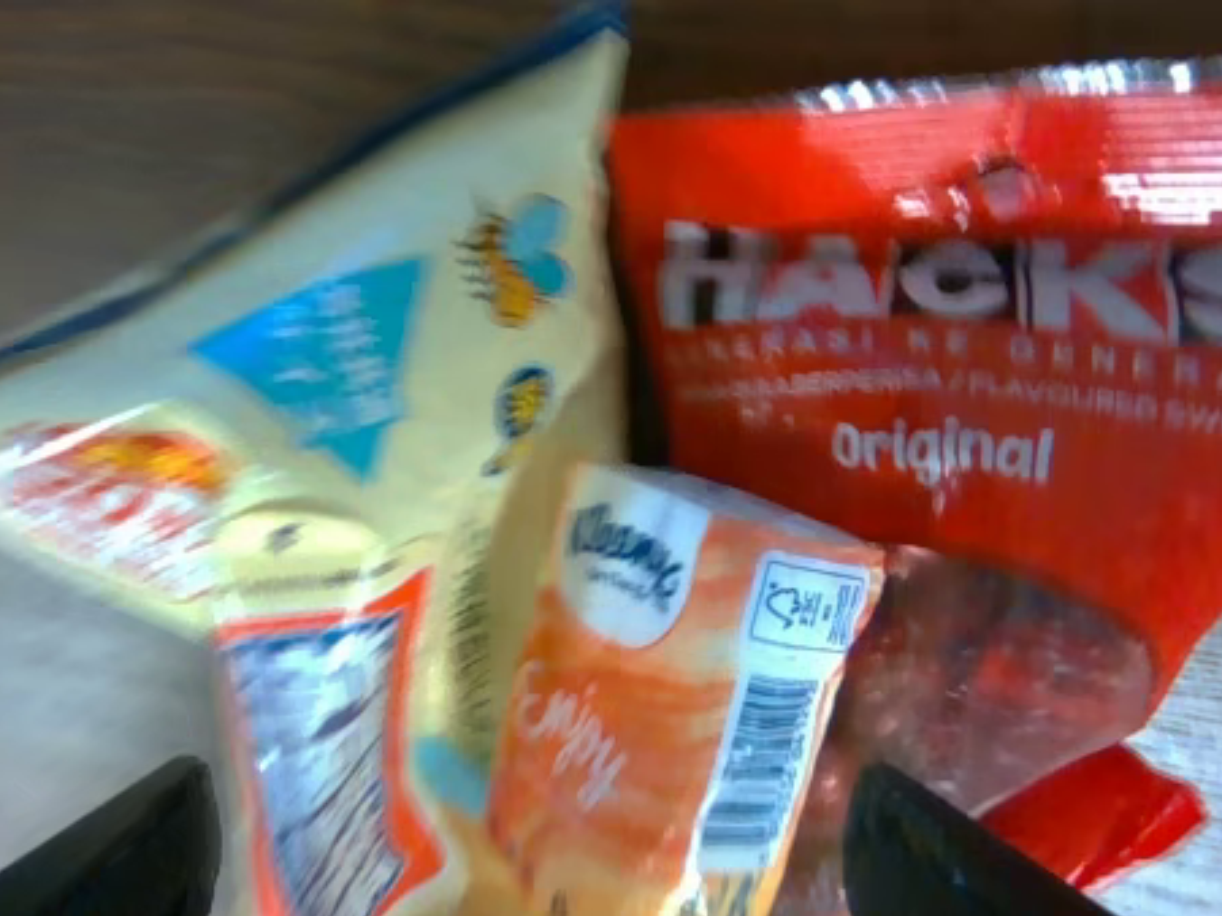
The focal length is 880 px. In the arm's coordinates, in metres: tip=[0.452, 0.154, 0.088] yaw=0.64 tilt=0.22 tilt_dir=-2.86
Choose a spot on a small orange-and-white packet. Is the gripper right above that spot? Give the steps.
Small orange-and-white packet: at (711, 594)
Where the gripper would land: (585, 617)
Offset right in the picture ≈ 0.018 m
Offset up in the picture ≈ 0.008 m
Picture right, in the arm's axes = (cos(yaw), sin(yaw)) = (cos(0.64), sin(0.64)) = (0.802, 0.597)
Picture up, in the arm's axes = (-sin(yaw), cos(yaw)) = (-0.597, 0.802)
Move = offset right × picture right + offset up × picture up = 0.018 × (0.802, 0.597) + 0.008 × (-0.597, 0.802) = (0.010, 0.017) m
Goal = tip + move = (0.452, 0.154) + (0.010, 0.017) = (0.462, 0.171) m
Length of the move = √(0.010² + 0.017²) = 0.01972 m
Lined up (within 0.02 m)? 0.01972 < 0.02, so yes
